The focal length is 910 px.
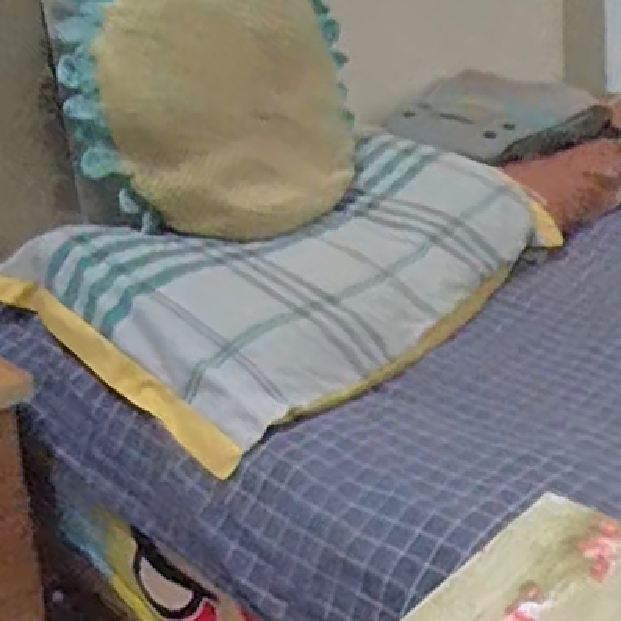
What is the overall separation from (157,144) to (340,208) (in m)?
0.26

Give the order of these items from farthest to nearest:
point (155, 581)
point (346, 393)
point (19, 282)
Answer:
point (19, 282) → point (346, 393) → point (155, 581)

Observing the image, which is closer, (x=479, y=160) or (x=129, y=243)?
(x=129, y=243)

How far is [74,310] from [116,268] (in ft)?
0.23

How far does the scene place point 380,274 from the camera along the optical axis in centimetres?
110.3

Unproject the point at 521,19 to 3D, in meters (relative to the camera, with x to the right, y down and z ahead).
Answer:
(0.463, -0.637, 1.986)

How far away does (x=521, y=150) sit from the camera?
1.41m

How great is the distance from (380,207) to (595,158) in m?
0.47

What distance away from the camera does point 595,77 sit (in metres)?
2.18

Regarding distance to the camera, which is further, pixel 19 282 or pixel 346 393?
pixel 19 282

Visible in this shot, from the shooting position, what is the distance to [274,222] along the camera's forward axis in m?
1.10

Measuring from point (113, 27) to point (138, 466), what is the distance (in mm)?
699

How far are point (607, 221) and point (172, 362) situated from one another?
0.79 meters

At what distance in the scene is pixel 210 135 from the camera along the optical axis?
1.09 metres

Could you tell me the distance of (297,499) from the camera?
2.514 ft

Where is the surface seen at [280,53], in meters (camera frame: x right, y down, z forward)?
(-0.043, -0.377, 1.344)

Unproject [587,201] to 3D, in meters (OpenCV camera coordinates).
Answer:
(0.438, -0.173, 1.424)

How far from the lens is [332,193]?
122.6cm

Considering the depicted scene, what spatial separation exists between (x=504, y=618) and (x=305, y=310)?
1.653 feet

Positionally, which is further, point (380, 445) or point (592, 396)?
point (592, 396)

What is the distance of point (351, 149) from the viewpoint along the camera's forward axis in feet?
4.44

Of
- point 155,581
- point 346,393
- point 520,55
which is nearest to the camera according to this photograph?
point 155,581

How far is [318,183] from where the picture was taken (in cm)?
119.6
